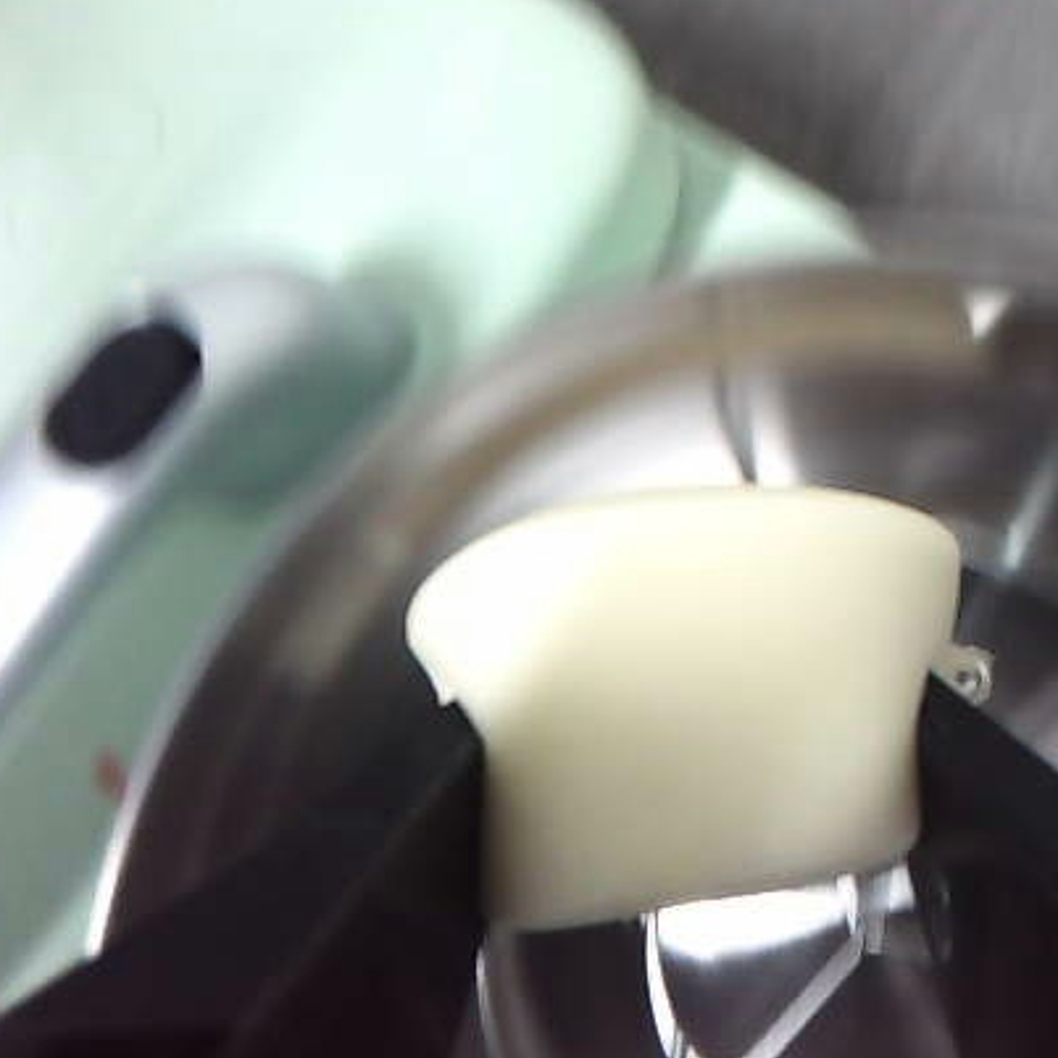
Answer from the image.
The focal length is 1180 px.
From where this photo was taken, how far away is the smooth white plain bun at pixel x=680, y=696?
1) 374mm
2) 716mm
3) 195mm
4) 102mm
4) 102mm
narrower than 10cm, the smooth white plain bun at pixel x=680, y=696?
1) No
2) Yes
2) Yes
